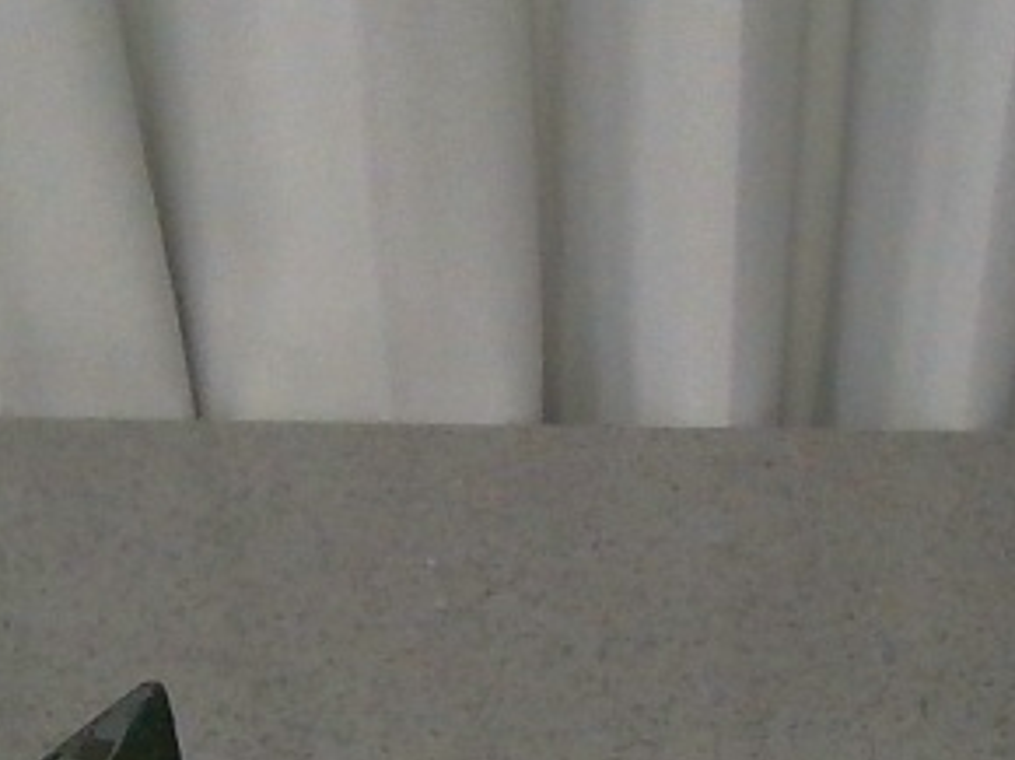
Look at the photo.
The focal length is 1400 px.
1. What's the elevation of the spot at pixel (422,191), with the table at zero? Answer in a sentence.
It's 12.3 cm up.
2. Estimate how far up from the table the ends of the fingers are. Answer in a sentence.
I'd estimate 29.1 cm.
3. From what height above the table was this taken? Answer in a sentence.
It's 36.2 cm up.
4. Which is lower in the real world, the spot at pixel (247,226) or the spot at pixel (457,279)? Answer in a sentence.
The spot at pixel (457,279) is lower.
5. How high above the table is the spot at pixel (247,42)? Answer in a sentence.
It's 18.9 cm up.
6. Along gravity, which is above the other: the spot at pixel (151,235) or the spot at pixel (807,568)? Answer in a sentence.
It's the spot at pixel (151,235).
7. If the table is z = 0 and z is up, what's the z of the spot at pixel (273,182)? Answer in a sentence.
It's 12.4 cm up.
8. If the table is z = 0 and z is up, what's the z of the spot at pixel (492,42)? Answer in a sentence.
It's 18.9 cm up.
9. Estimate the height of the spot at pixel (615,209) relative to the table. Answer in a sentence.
It's 10.6 cm up.
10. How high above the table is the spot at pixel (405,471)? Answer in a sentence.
Its height is 0.0 cm.
